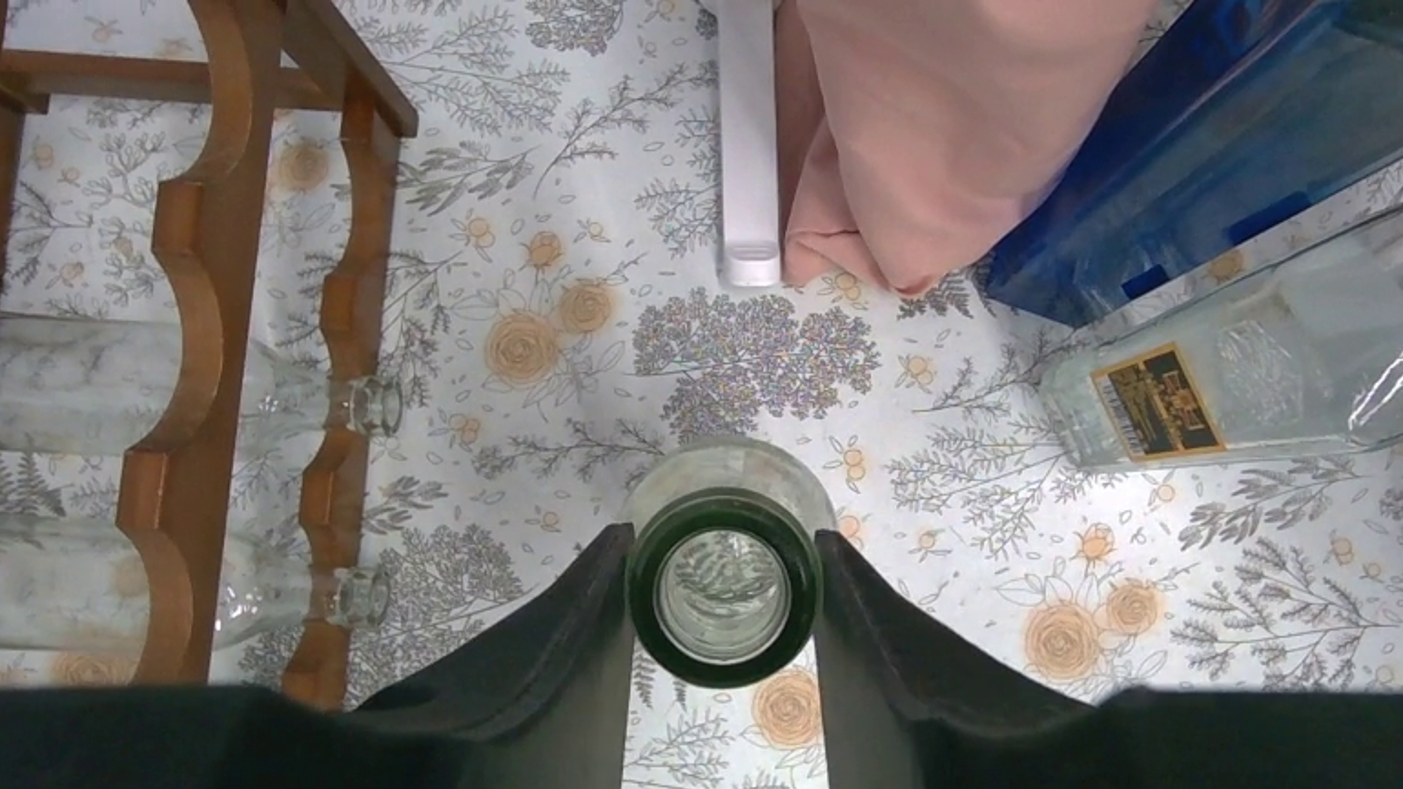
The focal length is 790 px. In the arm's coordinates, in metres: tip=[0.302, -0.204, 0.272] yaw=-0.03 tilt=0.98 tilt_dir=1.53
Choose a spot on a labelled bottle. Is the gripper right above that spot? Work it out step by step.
Labelled bottle: at (1336, 356)
Spot straight below the gripper: (730, 544)
Offset right in the picture ≈ 0.178 m
Offset up in the picture ≈ 0.055 m
Picture right, in the arm's axes = (cos(yaw), sin(yaw)) = (cos(-0.03), sin(-0.03)) = (1.000, -0.030)
Picture up, in the arm's axes = (-sin(yaw), cos(yaw)) = (0.030, 1.000)
Move = offset right × picture right + offset up × picture up = 0.178 × (1.000, -0.030) + 0.055 × (0.030, 1.000) = (0.180, 0.050) m
Target = tip + move = (0.302, -0.204) + (0.180, 0.050) = (0.482, -0.154) m
Distance to move = √(0.180² + 0.050²) = 0.187 m
Lined up (within 0.02 m)? 0.187 ≥ 0.02, so no
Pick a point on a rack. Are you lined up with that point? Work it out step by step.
Rack: at (177, 465)
Spot straight below the gripper: (730, 544)
Offset right in the picture ≈ -0.194 m
Offset up in the picture ≈ 0.024 m
Picture right, in the arm's axes = (cos(yaw), sin(yaw)) = (cos(-0.03), sin(-0.03)) = (1.000, -0.030)
Picture up, in the arm's axes = (-sin(yaw), cos(yaw)) = (0.030, 1.000)
Move = offset right × picture right + offset up × picture up = -0.194 × (1.000, -0.030) + 0.024 × (0.030, 1.000) = (-0.193, 0.030) m
Target = tip + move = (0.302, -0.204) + (-0.193, 0.030) = (0.109, -0.174) m
Distance to move = √((-0.193)² + 0.030²) = 0.195 m
Lined up (within 0.02 m)? 0.195 ≥ 0.02, so no
